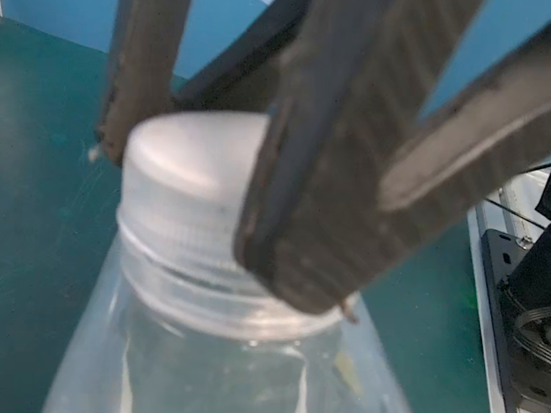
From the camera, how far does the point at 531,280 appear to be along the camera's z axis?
340 millimetres

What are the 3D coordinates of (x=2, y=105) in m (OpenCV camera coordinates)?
(-0.268, -0.091, 0.421)

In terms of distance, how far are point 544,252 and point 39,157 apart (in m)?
0.393

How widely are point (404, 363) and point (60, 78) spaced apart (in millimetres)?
444

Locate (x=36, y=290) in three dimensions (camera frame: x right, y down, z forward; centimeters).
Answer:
(-14.9, 4.9, 25.8)

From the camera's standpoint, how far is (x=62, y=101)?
455mm

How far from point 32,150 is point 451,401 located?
1.214 feet

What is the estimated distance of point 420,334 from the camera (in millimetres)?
320

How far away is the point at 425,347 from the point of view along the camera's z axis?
312 millimetres

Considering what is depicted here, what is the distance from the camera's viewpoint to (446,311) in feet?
1.142

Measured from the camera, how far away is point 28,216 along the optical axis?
30.7 cm

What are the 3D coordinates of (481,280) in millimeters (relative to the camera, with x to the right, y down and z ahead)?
(168, 61, 390)

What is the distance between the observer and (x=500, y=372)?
0.311 meters

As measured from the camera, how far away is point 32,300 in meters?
0.251

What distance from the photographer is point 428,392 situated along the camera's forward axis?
282 millimetres

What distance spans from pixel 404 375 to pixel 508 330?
0.095m
